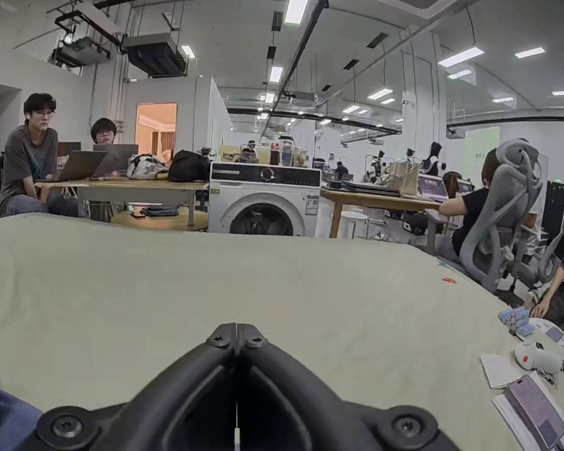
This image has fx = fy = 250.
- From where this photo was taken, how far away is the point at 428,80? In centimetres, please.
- The camera sees the point at 428,80 at a depth of 508.0 cm.
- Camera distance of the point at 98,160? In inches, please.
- Looking through the camera, the point at 98,160 is about 45.4 in away.
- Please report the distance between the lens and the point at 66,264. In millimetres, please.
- Seen from the camera, the point at 66,264 lies at a depth of 464 mm.
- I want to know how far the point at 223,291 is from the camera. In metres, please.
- The estimated depth of the point at 223,291 from the camera is 0.507 m.
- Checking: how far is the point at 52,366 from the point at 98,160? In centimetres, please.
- Between the point at 52,366 and the point at 98,160, the distance is 138.0 cm.
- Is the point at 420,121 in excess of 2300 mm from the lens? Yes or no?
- yes
